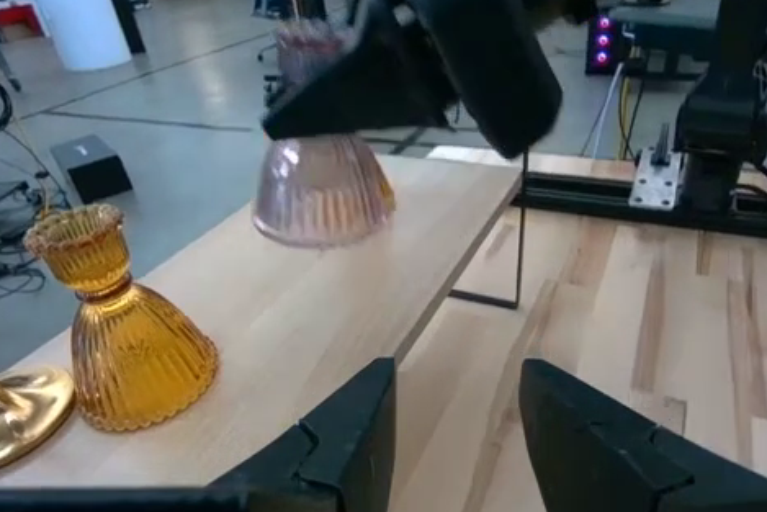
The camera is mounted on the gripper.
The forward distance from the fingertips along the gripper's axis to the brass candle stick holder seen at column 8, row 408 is 11.4 cm.
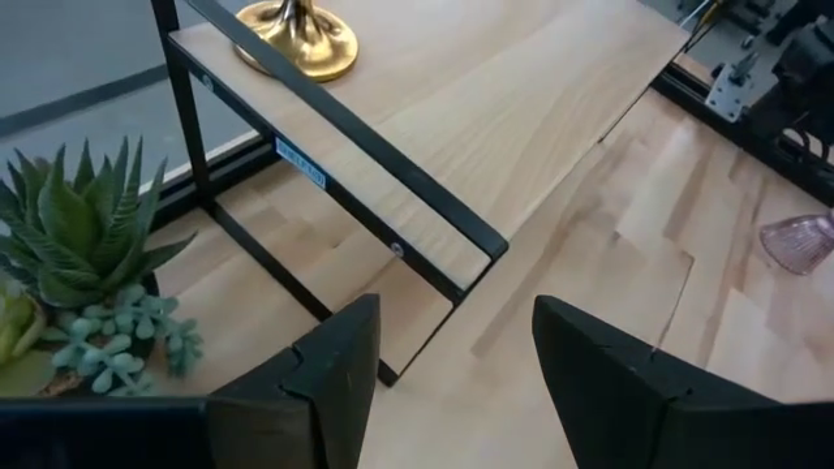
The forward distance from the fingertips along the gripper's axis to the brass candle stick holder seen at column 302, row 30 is 14.4 cm.
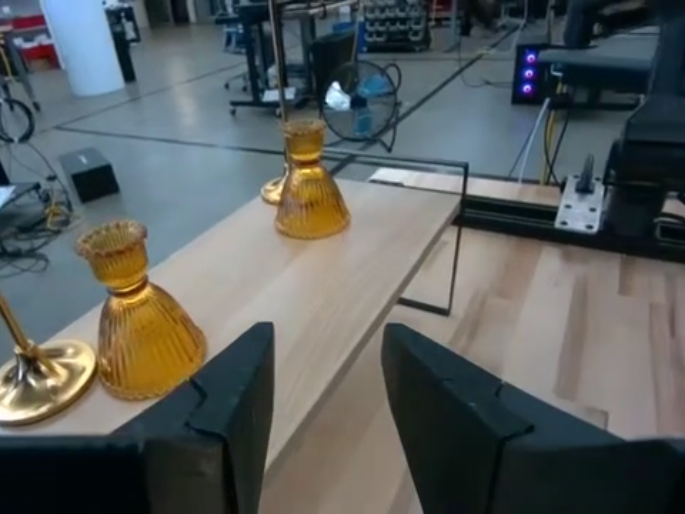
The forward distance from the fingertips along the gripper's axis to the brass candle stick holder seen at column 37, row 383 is 13.4 cm.
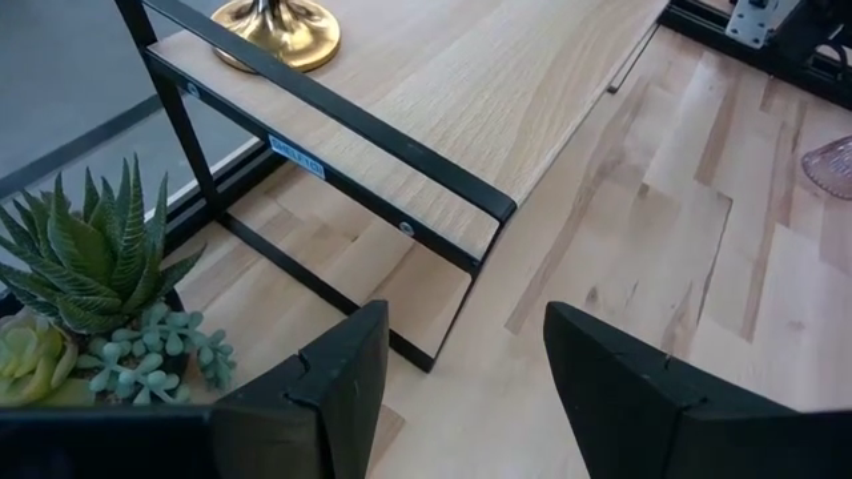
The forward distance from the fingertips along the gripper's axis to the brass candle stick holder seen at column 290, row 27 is 14.4 cm.
